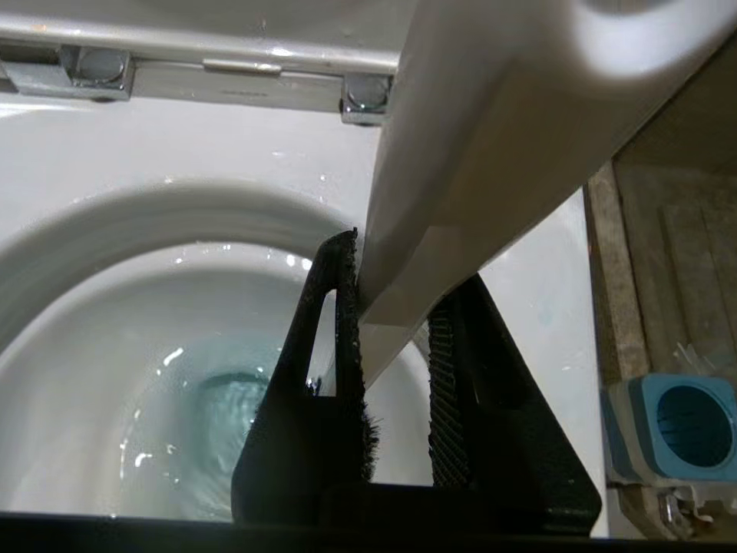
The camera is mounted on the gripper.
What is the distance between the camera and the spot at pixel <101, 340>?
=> 28.9 cm
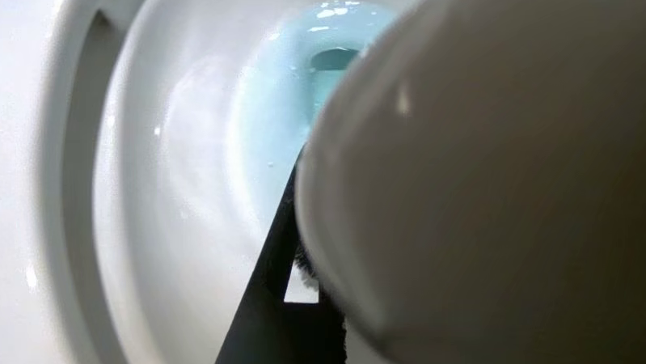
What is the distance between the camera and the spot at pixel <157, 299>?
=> 30.3 cm
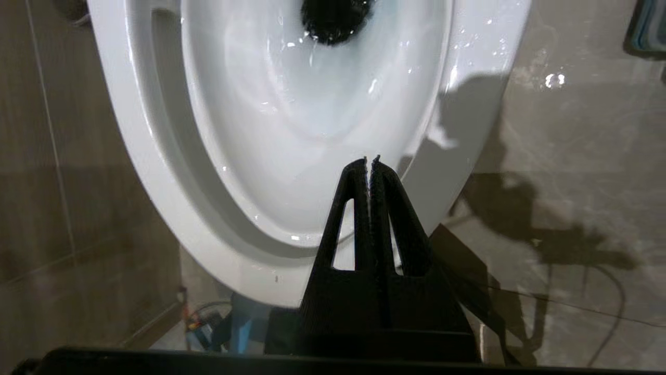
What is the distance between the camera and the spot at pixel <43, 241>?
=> 60.1 cm
